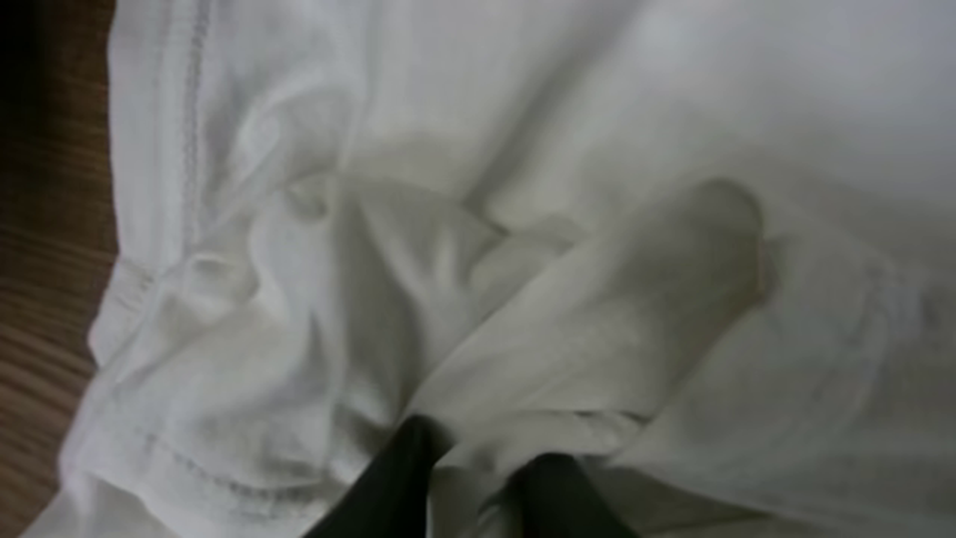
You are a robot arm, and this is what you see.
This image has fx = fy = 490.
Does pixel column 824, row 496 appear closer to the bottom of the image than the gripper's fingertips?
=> yes
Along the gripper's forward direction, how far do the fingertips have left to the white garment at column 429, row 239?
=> 0.8 centimeters
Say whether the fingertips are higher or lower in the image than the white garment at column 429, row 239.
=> lower
